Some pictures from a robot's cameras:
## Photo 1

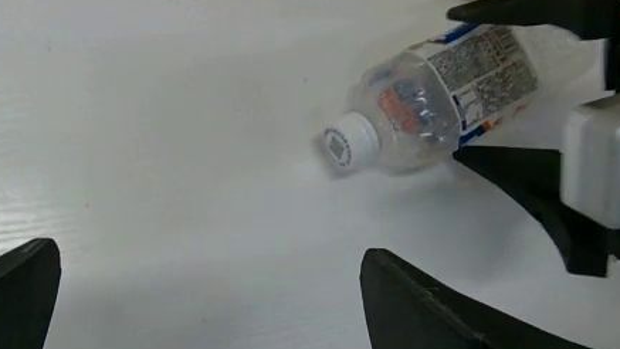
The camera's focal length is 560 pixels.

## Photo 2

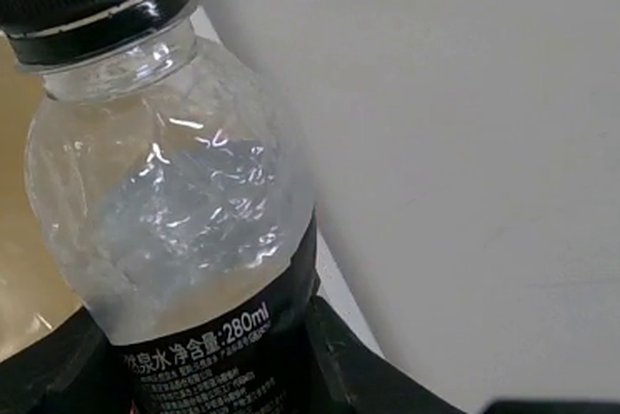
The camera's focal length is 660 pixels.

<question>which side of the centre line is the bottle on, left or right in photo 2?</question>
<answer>left</answer>
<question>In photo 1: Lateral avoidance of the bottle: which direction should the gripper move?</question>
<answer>left</answer>
